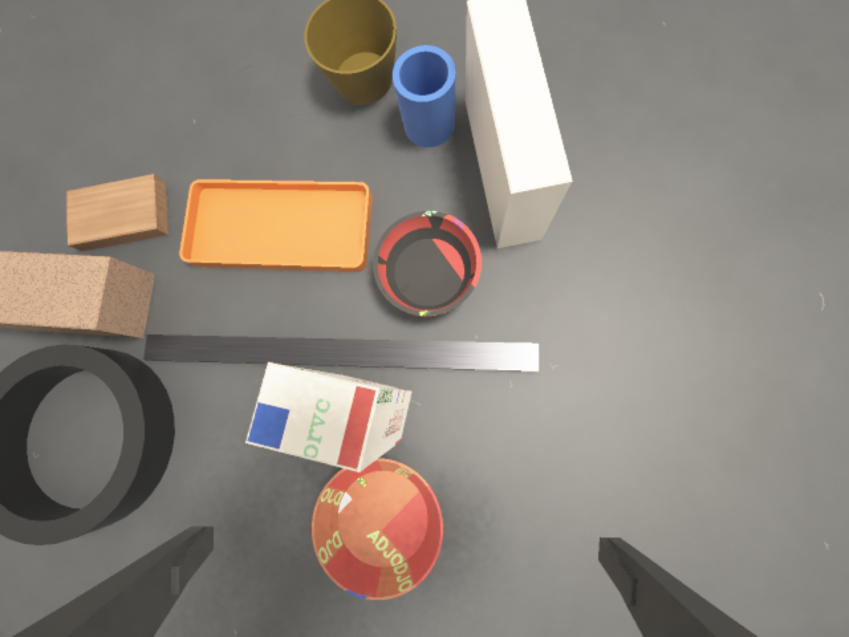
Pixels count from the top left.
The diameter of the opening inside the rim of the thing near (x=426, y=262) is 5 cm.
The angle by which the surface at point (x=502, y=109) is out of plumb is 89 degrees.
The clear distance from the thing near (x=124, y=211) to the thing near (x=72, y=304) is 1 cm.
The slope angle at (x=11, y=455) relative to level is 90 degrees.
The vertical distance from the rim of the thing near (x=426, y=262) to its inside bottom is 2 cm.
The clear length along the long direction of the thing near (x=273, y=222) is 10 cm.
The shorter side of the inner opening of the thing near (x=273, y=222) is 5 cm.
